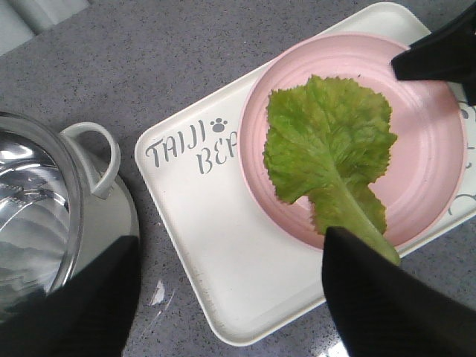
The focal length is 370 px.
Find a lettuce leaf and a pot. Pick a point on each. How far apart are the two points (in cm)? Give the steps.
Lettuce leaf: pixel (329, 139), depth ≈ 32.8 cm
Pot: pixel (56, 217), depth ≈ 40.7 cm
Difference across the image ≈ 29.1 cm
Depth difference = 40.7 − 32.8 = 7.9 cm
Distance = √(difference across the image² + depth difference²) = √(29.1² + 7.9²) = 30.2 cm
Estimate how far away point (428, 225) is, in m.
0.326
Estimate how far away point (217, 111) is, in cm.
45.6
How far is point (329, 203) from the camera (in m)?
0.317
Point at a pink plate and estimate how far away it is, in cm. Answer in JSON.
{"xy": [417, 190], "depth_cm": 35.4}
